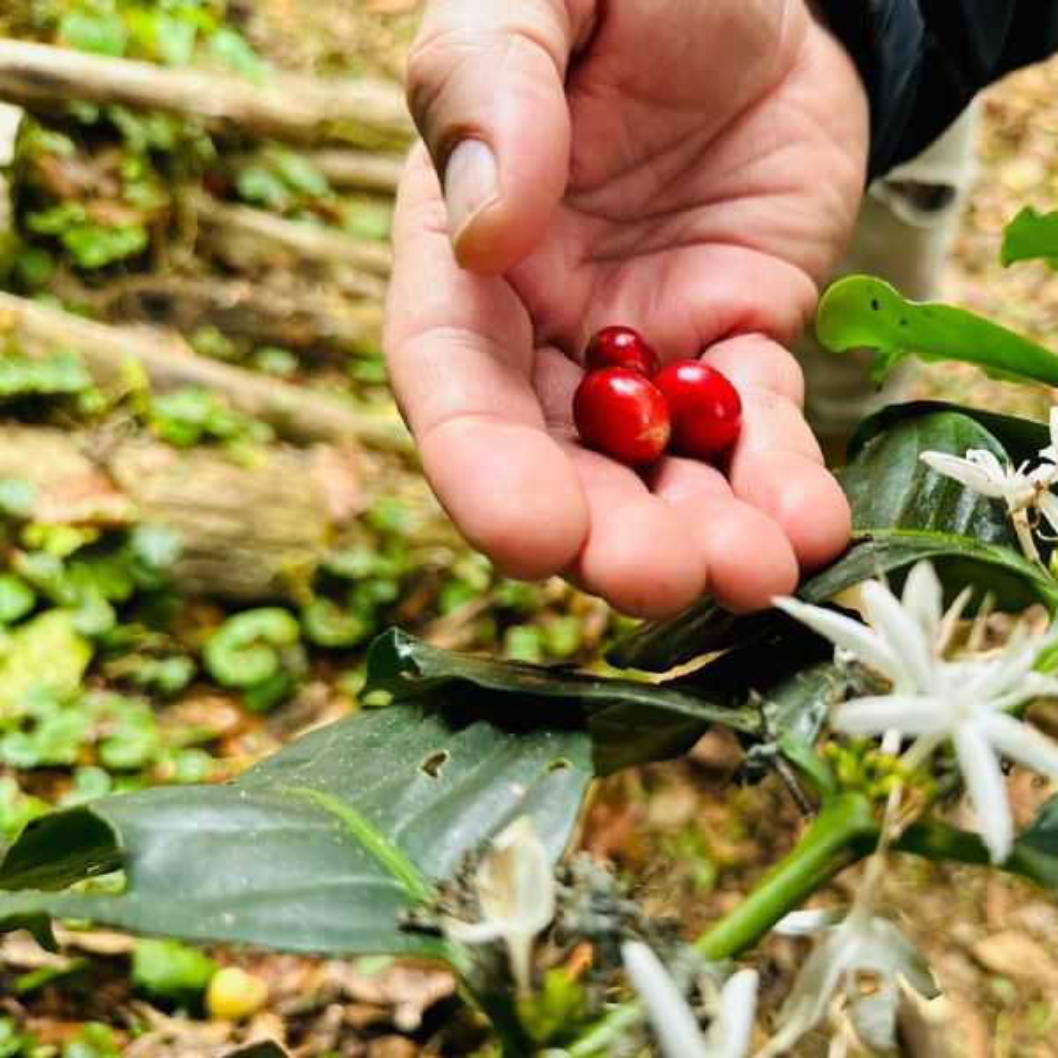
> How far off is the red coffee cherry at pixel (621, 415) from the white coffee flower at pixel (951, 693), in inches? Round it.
I'd say 4in.
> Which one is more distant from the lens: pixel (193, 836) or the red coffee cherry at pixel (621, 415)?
It's the red coffee cherry at pixel (621, 415).
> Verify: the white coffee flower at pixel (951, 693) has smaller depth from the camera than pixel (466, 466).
yes
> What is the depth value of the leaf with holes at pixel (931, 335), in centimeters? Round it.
Close to 24cm.
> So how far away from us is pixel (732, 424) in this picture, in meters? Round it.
0.26m from the camera.
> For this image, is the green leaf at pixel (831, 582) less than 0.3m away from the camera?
yes
